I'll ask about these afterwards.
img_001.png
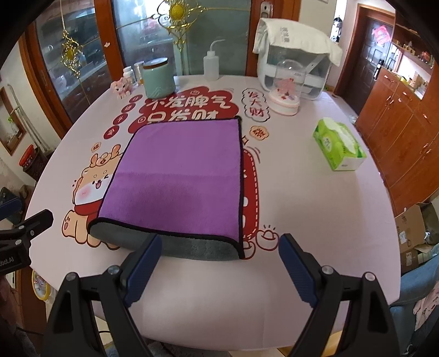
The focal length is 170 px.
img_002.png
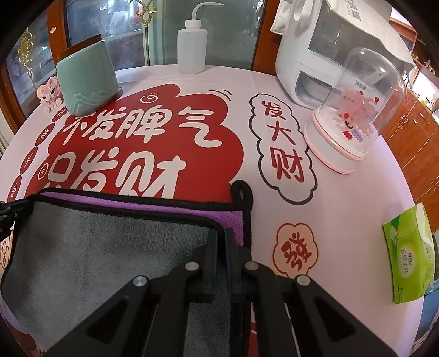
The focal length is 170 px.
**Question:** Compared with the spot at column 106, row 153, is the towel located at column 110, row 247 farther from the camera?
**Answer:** No.

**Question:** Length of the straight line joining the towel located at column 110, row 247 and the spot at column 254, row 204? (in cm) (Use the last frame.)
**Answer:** 13.3

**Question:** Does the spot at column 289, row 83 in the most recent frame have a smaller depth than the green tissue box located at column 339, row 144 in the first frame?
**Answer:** Yes.

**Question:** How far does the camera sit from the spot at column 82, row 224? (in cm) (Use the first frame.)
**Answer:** 27.2

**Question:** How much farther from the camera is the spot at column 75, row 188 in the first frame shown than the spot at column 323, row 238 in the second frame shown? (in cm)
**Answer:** 17.6

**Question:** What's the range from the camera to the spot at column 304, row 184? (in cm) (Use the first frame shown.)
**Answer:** 32.9

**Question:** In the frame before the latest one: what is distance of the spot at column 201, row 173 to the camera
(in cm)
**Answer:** 33.5

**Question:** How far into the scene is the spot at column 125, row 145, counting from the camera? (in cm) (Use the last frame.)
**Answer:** 17.9

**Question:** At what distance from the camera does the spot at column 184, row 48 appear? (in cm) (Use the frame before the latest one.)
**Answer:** 55.0

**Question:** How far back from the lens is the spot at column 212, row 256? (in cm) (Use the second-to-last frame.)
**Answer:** 24.4

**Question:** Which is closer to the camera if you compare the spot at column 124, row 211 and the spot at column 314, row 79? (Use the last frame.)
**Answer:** spot at column 124, row 211

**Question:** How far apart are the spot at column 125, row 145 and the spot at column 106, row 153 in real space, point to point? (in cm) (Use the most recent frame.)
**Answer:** 2.7

